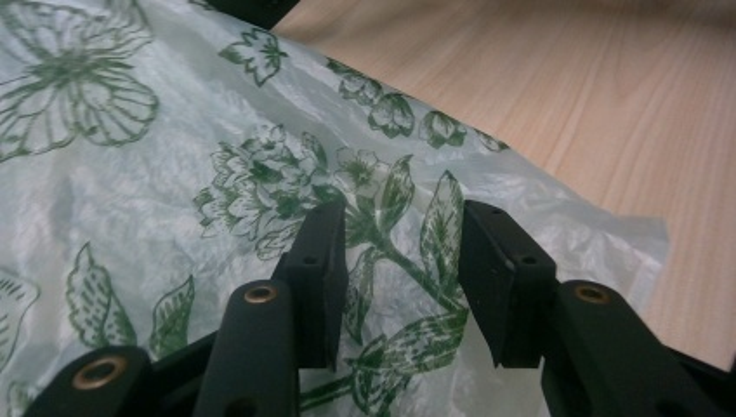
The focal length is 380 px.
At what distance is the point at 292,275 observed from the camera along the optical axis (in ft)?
0.230

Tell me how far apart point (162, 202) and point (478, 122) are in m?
0.115

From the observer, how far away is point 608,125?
15.9 cm

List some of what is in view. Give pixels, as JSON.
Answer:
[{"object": "film", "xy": [176, 198]}]

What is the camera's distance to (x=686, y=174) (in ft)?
0.500

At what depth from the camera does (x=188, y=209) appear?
96 mm

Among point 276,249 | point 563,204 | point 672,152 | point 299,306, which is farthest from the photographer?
point 672,152

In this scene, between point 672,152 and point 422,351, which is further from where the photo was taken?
point 672,152

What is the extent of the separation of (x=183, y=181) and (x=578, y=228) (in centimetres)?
11.5

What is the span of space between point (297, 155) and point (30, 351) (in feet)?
0.246

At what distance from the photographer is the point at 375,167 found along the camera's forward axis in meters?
0.113

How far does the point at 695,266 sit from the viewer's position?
5.21 inches

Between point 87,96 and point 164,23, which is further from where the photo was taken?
point 164,23

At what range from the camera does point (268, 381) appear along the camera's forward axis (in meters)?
0.048

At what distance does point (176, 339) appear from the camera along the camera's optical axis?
0.082 metres

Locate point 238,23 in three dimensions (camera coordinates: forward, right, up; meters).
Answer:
(0.135, -0.047, 0.066)

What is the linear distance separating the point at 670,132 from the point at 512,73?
0.073 metres

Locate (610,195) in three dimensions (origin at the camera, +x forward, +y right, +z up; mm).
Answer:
(142, 91, 5)
